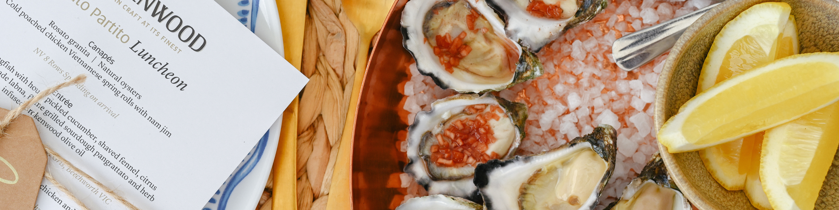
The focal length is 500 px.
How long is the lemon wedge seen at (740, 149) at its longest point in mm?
Probably 78 millimetres.
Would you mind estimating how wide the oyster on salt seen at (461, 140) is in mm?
It's about 59 millimetres across.
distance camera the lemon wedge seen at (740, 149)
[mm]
Maybe 201 millimetres.
